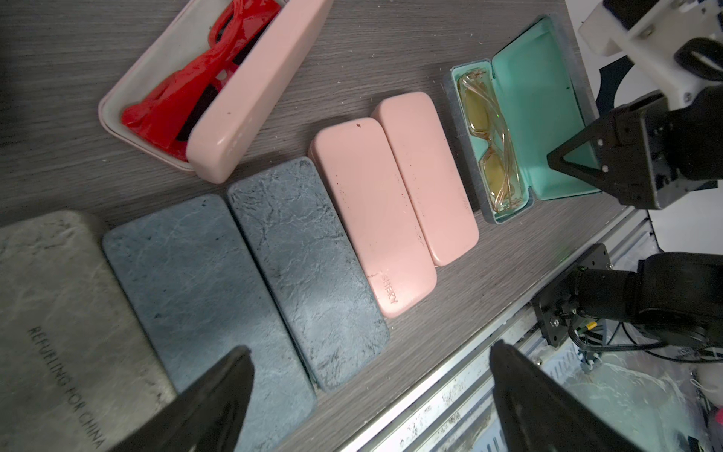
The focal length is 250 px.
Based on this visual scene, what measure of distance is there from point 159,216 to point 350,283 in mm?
130

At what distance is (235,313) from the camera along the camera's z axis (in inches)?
6.35

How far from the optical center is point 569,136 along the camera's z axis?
0.234 m

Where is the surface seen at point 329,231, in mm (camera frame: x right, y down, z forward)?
(-29, 10, 194)

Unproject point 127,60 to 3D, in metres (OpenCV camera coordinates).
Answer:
(-0.173, -0.105, 0.180)

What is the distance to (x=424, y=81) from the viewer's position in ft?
0.985

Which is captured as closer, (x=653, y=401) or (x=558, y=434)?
(x=558, y=434)

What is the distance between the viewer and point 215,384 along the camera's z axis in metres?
0.074

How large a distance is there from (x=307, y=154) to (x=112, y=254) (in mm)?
141

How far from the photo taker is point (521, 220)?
34.8 centimetres

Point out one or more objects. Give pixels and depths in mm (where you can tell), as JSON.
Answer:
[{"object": "open pink case", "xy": [253, 90], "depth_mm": 137}, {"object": "glasses case", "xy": [541, 102]}]

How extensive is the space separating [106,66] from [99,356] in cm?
17.7

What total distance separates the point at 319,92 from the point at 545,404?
25.3 centimetres

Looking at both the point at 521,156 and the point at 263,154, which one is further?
the point at 521,156

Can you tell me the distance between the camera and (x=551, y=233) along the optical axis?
1.230 ft

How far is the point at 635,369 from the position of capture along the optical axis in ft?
1.393

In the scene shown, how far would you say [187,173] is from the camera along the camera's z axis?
18.6cm

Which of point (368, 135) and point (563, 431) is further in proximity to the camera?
point (368, 135)
